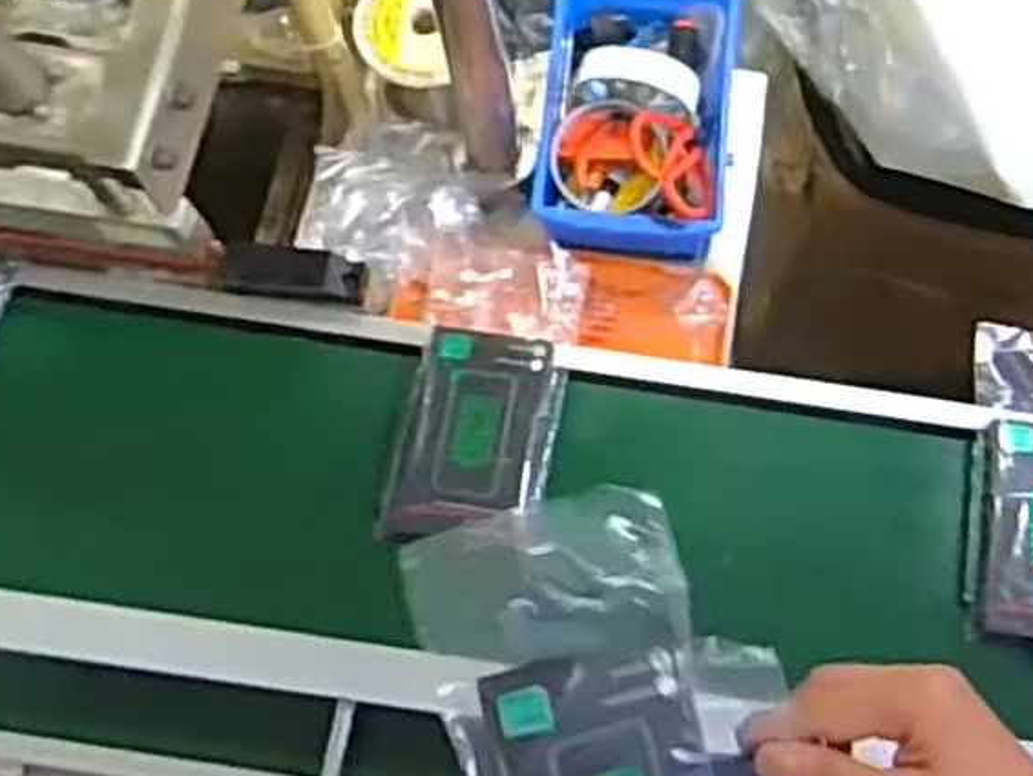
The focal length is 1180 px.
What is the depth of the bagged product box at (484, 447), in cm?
73.9
